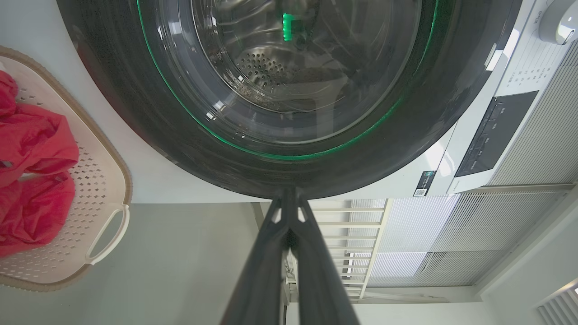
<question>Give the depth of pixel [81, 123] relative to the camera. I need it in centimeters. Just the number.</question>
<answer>34</answer>
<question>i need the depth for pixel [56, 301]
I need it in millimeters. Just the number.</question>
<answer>369</answer>
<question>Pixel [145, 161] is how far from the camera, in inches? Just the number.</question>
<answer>16</answer>
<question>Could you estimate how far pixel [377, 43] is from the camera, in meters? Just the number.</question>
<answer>0.27</answer>
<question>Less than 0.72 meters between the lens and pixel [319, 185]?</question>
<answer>Yes.</answer>
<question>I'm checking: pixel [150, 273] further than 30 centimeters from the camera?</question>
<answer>Yes.</answer>
